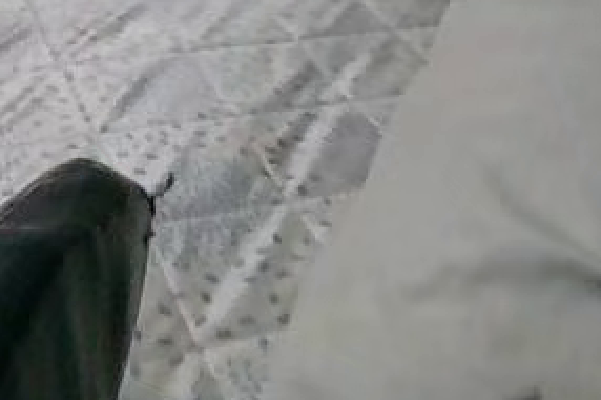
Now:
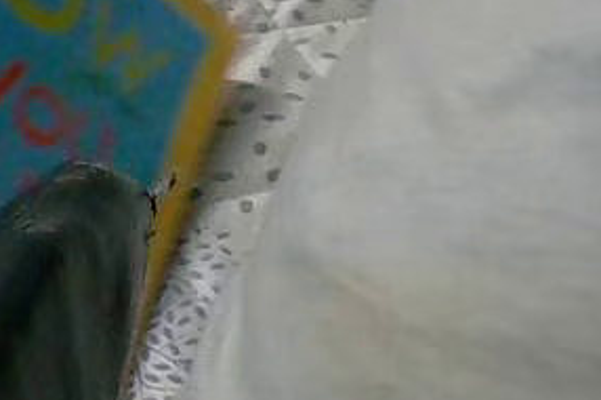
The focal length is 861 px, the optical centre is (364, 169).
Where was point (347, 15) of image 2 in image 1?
[339, 190]
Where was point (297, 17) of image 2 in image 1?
[301, 192]
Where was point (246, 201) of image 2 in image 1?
[264, 338]
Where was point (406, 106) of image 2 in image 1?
[367, 292]
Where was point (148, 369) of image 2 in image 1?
out of view
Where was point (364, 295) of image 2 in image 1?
out of view
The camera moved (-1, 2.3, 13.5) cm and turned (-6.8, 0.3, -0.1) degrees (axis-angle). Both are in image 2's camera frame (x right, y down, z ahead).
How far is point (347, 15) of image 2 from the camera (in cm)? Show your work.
In image 1: (339, 190)
Lens distortion: small
Corrected for the turn = (339, 190) rotated by (6.8, -0.3, 0.1) degrees = (334, 88)
Parallax in y = 88 − 15 = 73 px
Pixels from centre = 88 − 169 = -81 px
Depth = (focal length × move down − pixels from centre × move ahead) / parallax = (861 × 2.3 − (-81) × 13.5) / 73 = (1980.3 − (-1093.5)) / 73 = 3073.8 / 73 = 42.1 cm
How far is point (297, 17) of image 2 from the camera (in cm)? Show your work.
In image 1: (301, 192)
Lens distortion: small
Corrected for the turn = (301, 192) rotated by (6.8, -0.3, 0.1) degrees = (296, 89)
Parallax in y = 89 − 17 = 72 px
Pixels from centre = 89 − 169 = -80 px
Depth = (focal length × move down − pixels from centre × move ahead) / parallax = (861 × 2.3 − (-80) × 13.5) / 72 = (1980.3 − (-1080)) / 72 = 3060.3 / 72 = 42.5 cm
